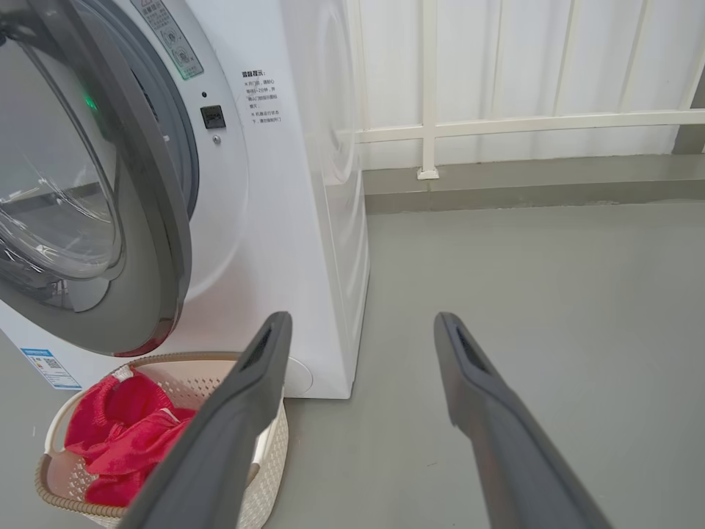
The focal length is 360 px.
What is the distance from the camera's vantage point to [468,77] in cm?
125.9

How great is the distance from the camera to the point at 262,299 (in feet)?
1.64

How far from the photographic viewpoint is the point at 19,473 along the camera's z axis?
569 mm

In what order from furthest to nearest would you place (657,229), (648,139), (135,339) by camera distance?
(648,139) → (657,229) → (135,339)

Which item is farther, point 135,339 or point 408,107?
point 408,107

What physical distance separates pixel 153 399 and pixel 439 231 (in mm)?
900

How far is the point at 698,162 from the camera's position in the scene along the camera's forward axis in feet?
4.03

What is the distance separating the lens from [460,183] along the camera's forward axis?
4.195 ft

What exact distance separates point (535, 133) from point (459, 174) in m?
0.33

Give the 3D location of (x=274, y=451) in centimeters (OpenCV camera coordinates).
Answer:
(-10.3, 24.4, 45.1)

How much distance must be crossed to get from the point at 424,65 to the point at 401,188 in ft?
1.25

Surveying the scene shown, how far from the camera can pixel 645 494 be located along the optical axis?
17.71 inches

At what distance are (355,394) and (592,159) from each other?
127.3 cm

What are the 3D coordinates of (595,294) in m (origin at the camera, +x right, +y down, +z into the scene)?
(0.553, 0.068, 0.814)

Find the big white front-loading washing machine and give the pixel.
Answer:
(293, 221)

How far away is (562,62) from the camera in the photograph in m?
1.13

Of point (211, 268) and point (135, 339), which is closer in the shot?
point (135, 339)

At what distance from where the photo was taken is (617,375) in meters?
0.62
